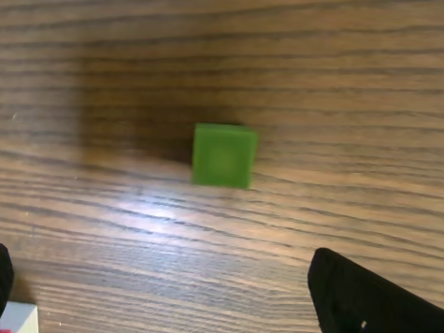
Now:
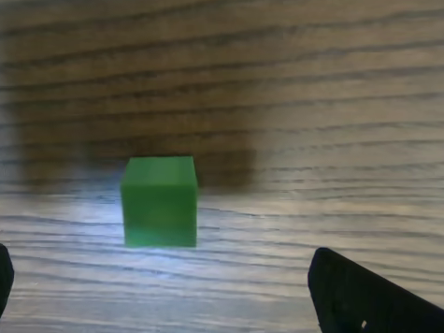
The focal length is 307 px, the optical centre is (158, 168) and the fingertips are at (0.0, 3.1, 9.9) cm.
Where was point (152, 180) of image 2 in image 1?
[221, 130]
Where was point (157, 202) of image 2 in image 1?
[222, 149]
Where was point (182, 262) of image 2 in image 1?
[225, 220]
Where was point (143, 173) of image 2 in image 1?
[210, 129]
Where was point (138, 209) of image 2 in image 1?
[206, 153]
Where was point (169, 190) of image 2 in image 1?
[234, 139]
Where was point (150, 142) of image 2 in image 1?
[214, 112]
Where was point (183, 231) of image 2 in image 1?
[240, 176]
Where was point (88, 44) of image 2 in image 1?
[175, 31]
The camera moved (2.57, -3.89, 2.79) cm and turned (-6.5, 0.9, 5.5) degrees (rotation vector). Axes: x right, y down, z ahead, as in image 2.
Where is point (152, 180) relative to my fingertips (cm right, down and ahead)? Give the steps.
In image 1: (221, 130)
Lens distortion: small
Without the rotation = (221, 130) rotated by (6.5, -0.9, -5.5) degrees = (212, 88)
Disparity in y = 88 − 180 = -92 px
Pixels from centre = 88 − 168 = -80 px
Depth = (focal length × move down − pixels from centre × move ahead) ÷ disparity = (307 × (-3.89) − (-80) × 2.79) ÷ (-92) = (-1194.23 − (-223.2)) ÷ (-92) = -971.03 ÷ (-92) = 10.6 cm
Right of the camera = (x − centre x) × depth ÷ focal length = (152 − 158) × 10.6 ÷ 307 = -0.2 cm
Down from the camera = (y − centre y) × depth ÷ focal length = (180 − 168) × 10.6 ÷ 307 = 0.4 cm
Offset = (right, down, depth) − fingertips = (-0.2, 0.4, 10.6) − (0.0, 3.1, 9.9) = (-0.2, -2.7, 0.7) cm
Between the fingers? no
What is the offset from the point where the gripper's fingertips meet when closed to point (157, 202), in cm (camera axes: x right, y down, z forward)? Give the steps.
In image 1: (222, 149)
Lens distortion: small
Without the rotation = (222, 149) rotated by (6.5, -0.9, -5.5) degrees = (214, 108)
Disparity in y = 108 − 202 = -94 px
Pixels from centre = 108 − 168 = -60 px
Depth = (focal length × move down − pixels from centre × move ahead) ÷ disparity = (307 × (-3.89) − (-60) × 2.79) ÷ (-94) = (-1194.23 − (-167.4)) ÷ (-94) = -1026.83 ÷ (-94) = 10.9 cm
Right of the camera = (x − centre x) × depth ÷ focal length = (157 − 158) × 10.9 ÷ 307 = 0.0 cm
Down from the camera = (y − centre y) × depth ÷ focal length = (202 − 168) × 10.9 ÷ 307 = 1.2 cm
Offset = (right, down, depth) − fingertips = (0.0, 1.2, 10.9) − (0.0, 3.1, 9.9) = (0.0, -1.9, 1.0) cm
Between the fingers? no
